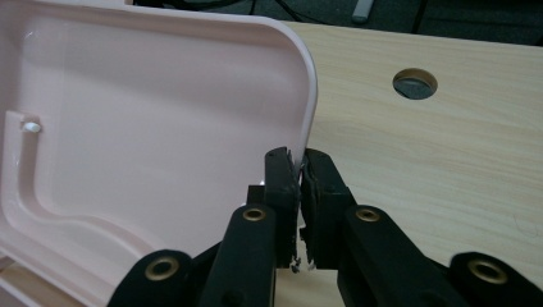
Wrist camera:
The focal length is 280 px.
Can you tell how much farther the camera is from point [497, 123] than from point [181, 168]?
about 0.115 meters
the camera and point [95, 111] more than 0.3 meters apart? Answer yes or no.
no
distance from point [181, 168] to point [491, 85]?
about 0.348 meters
Along the viewing direction, how far away is point [318, 23]?
about 1.345 meters
Where along the depth axis is point [348, 94], counting from the camera?
about 0.341 meters
I want to know how far point [387, 152] is from the camera.
about 0.297 meters
Report the depth value at point [491, 85].
about 0.313 meters
